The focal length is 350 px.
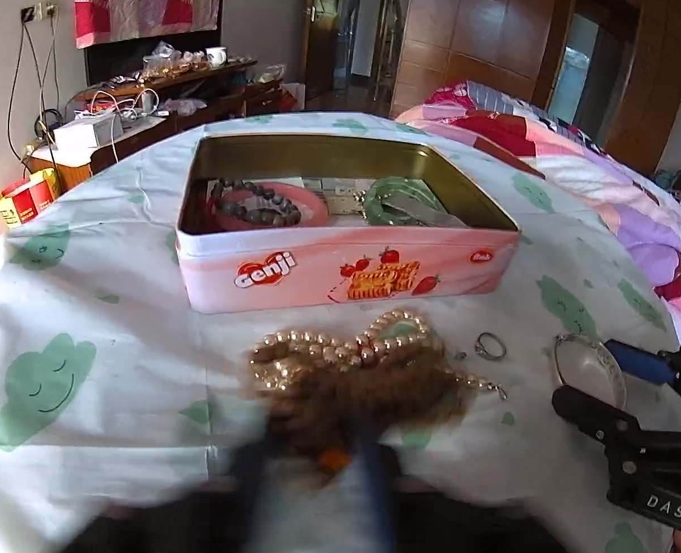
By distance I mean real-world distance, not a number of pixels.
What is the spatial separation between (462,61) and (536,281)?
302.2 cm

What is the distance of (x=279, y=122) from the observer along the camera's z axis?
15.71 inches

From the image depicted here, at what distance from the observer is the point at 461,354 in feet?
0.56

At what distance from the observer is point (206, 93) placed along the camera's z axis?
4.899 ft

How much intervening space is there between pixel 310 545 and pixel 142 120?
134.2cm

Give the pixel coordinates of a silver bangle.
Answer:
[590,360]

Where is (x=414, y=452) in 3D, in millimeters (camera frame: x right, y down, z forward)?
(31, 70, 125)

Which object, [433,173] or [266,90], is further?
[266,90]

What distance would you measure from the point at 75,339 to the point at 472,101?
4.824 ft

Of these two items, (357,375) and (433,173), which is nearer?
(357,375)

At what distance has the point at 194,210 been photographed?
191 millimetres

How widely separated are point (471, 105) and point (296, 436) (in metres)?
1.45

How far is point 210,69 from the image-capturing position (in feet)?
4.06

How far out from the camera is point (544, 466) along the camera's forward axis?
0.405 ft

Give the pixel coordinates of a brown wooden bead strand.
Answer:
(353, 397)

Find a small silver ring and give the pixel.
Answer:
(491, 344)

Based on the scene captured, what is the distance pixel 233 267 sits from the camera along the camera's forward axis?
154 millimetres

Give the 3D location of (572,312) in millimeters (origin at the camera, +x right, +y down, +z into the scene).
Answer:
(172, 20, 214)

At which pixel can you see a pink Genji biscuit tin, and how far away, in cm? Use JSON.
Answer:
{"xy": [342, 270], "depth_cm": 17.2}

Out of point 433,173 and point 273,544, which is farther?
point 433,173

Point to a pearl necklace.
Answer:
(342, 346)

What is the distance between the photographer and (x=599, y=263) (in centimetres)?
27.6
